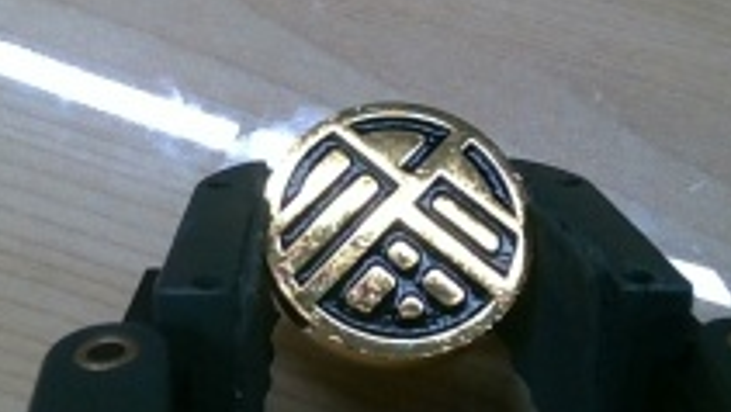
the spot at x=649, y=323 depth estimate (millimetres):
72
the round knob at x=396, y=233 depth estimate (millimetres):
87
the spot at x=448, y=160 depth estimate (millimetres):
90
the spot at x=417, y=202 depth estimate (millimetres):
88
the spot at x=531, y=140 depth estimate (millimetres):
129
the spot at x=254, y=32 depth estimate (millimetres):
134
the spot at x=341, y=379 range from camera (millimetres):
114
